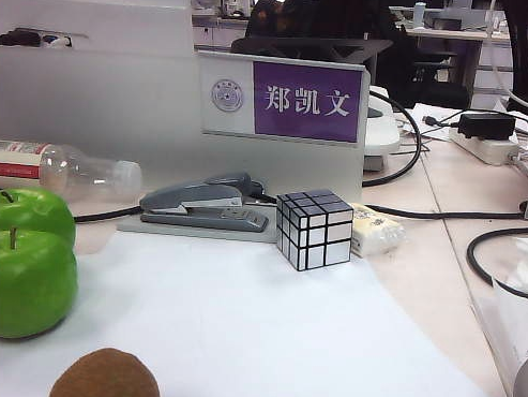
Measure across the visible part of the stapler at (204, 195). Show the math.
Physical size ≈ 5.1 cm
Endpoints: (202, 226), (206, 179)
Size in the image = √((206 - 202)² + (226 - 179)²) = 47 px
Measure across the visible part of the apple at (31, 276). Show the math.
Physical size ≈ 7.6 cm
Endpoints: (31, 230), (31, 334)
Size in the image = 334 - 230 = 104 px
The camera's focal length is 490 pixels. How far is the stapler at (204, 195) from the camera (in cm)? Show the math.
Distance from the camera = focal length × physical size / size in the image = 490 × 5.1 / 47 = 53.2 cm
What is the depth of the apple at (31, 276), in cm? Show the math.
Distance from the camera = focal length × physical size / size in the image = 490 × 7.6 / 104 = 35.8 cm
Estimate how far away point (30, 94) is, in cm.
58.3
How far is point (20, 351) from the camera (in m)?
0.348
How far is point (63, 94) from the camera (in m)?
0.579
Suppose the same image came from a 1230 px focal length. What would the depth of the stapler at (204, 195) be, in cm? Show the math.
Distance from the camera = focal length × physical size / size in the image = 1230 × 5.1 / 47 = 133.5 cm
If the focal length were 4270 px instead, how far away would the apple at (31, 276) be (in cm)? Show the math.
Distance from the camera = focal length × physical size / size in the image = 4270 × 7.6 / 104 = 312.0 cm
